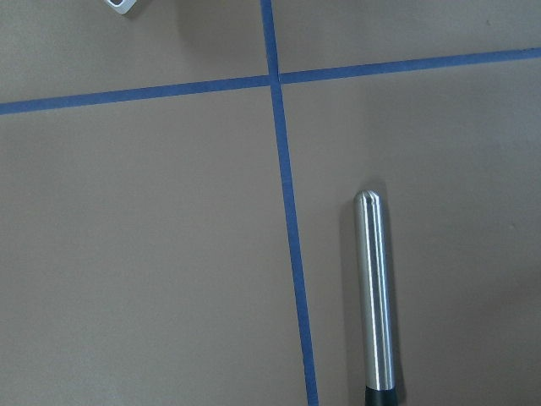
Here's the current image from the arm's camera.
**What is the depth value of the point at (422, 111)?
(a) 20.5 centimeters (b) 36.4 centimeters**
(b) 36.4 centimeters

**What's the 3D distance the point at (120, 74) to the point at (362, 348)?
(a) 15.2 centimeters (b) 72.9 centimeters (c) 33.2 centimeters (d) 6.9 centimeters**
(c) 33.2 centimeters

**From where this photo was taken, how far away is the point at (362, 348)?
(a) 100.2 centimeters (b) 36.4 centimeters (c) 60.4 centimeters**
(b) 36.4 centimeters

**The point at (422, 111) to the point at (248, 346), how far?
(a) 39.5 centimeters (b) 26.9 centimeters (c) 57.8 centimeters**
(b) 26.9 centimeters

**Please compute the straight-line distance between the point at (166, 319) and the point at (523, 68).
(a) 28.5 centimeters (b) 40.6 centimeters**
(b) 40.6 centimeters

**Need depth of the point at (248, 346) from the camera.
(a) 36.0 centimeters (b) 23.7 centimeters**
(a) 36.0 centimeters

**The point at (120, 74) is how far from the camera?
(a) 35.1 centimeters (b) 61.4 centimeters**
(a) 35.1 centimeters

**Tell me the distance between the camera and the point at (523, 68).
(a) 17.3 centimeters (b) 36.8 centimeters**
(b) 36.8 centimeters

